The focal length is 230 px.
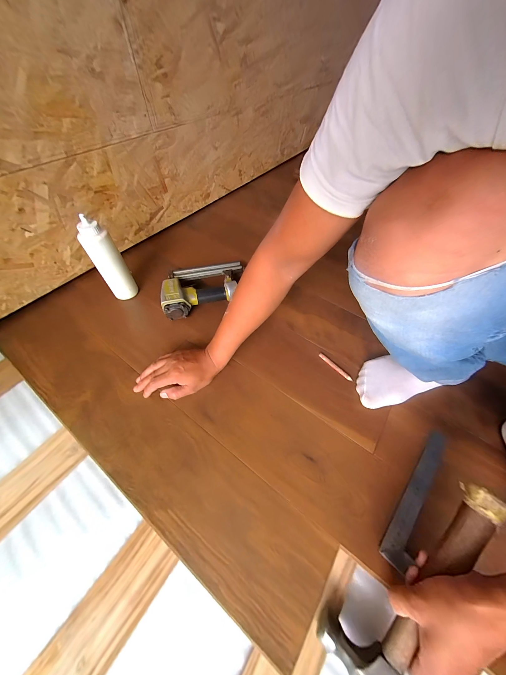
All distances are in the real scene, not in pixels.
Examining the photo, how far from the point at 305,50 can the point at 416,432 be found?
4.403ft

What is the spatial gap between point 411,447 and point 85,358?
2.287ft

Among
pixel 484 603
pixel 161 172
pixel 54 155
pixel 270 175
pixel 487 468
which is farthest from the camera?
pixel 270 175

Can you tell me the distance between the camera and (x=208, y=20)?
57.1 cm

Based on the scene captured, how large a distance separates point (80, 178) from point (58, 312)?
32.4 cm

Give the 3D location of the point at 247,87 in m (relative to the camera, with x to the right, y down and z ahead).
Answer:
(-0.018, -0.837, 0.756)

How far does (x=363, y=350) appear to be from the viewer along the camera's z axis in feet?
1.795

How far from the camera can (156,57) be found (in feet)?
1.730

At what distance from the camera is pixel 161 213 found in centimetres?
74.6

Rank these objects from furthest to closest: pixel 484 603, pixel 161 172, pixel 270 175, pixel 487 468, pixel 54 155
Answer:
pixel 270 175
pixel 161 172
pixel 54 155
pixel 487 468
pixel 484 603

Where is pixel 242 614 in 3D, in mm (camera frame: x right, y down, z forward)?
(-14, 368, 300)

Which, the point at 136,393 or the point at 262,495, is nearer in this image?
the point at 262,495

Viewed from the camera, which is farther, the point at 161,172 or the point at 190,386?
the point at 161,172

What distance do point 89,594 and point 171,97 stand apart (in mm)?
1032

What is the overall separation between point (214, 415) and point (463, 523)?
15.20 inches

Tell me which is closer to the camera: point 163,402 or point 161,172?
point 163,402

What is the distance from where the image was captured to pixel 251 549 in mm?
338

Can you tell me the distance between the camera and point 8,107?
398mm

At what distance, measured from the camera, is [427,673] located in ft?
0.804

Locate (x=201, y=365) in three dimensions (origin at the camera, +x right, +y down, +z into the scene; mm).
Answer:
(-105, 57, 454)

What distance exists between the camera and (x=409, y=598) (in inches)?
10.38

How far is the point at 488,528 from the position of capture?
26.9cm

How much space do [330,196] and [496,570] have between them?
0.556m
